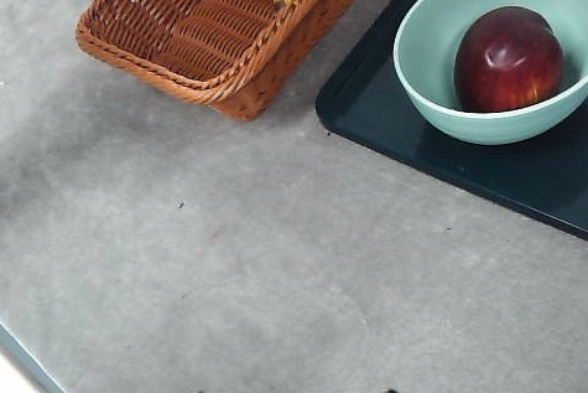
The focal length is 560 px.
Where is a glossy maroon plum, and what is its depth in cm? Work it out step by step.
Position in the image: (510, 57)
Edges: (456, 59), (562, 59)
Apparent size = 562 - 456 = 106 px
True size ≈ 5.7 cm
Distance from the camera = focal length * true size / apparent size = 560 * 5.7 / 106 = 30.1 cm
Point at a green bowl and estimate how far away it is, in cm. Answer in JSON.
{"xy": [578, 8], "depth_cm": 32.2}
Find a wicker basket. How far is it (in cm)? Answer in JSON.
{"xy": [207, 41], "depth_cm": 47.9}
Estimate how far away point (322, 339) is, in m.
0.336
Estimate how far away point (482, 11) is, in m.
0.358
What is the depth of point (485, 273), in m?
0.321
